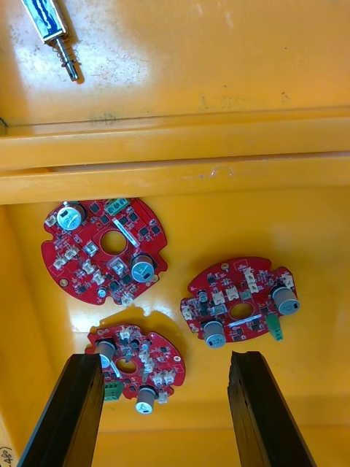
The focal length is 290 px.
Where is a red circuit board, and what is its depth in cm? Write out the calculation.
Location: (142, 229)
Edge pixels: (42, 254), (160, 250)
Size in pixels = √((160 - 42)² + (254 - 250)²) = 118 px
Physical size ≈ 8.8 cm
Distance from the camera = focal length × physical size / size in pixels = 290 × 8.8 / 118 = 21.6 cm
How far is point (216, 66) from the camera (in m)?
0.18
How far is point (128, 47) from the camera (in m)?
0.17
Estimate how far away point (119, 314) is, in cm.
24.7
